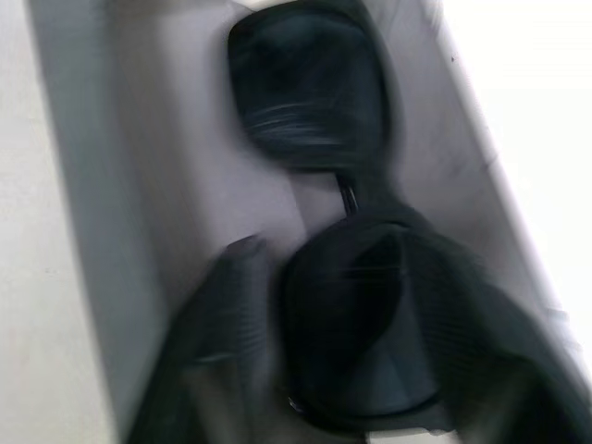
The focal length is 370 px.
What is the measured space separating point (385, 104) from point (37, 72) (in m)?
0.104

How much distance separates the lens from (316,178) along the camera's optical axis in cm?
11.2

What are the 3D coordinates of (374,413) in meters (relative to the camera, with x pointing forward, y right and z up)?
(0.092, 0.020, -0.049)

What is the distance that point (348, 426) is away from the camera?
9.1cm

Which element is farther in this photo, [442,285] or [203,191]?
[203,191]

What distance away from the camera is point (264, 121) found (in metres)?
0.110

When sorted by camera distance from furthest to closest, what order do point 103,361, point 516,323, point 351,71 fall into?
point 351,71 > point 103,361 > point 516,323

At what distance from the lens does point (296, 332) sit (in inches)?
3.88

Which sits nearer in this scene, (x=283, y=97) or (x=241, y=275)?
(x=241, y=275)

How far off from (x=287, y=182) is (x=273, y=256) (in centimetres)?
2.3

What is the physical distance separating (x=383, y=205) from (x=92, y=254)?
3.25 inches

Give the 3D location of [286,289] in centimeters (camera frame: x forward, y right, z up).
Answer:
(10.1, -0.2, -1.9)

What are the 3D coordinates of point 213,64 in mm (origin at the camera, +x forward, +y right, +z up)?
(116, -26, 50)

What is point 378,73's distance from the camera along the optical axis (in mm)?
122

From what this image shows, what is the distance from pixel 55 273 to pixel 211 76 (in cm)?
7.2

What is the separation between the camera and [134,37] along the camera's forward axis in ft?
0.365

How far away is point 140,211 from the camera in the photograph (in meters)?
0.097

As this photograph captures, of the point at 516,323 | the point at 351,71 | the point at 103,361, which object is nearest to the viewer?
the point at 516,323

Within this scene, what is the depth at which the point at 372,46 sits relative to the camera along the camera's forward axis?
0.409ft

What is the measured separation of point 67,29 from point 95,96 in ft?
0.075

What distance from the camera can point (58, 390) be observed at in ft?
0.287

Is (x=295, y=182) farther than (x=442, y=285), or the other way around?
(x=295, y=182)
